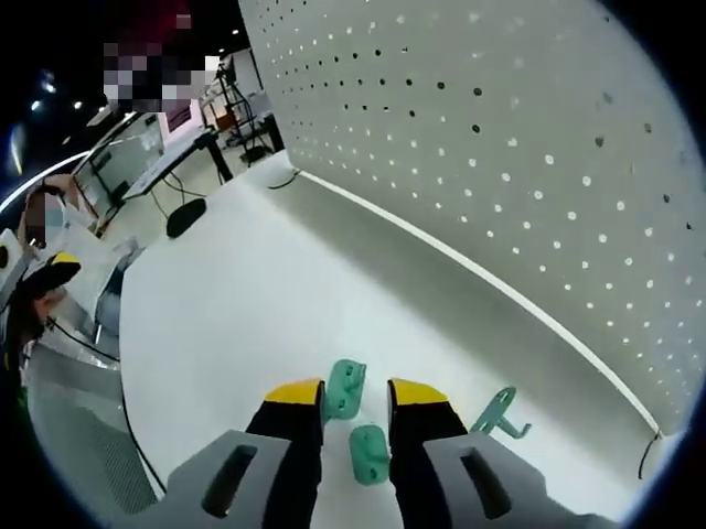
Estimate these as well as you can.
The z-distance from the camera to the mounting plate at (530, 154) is 3.7 inches.
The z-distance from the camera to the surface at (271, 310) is 8.2 inches.
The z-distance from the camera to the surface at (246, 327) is 7.9 inches.
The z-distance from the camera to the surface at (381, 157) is 7.8 inches.
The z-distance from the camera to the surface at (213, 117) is 132.8 inches.
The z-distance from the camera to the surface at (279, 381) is 6.5 inches.
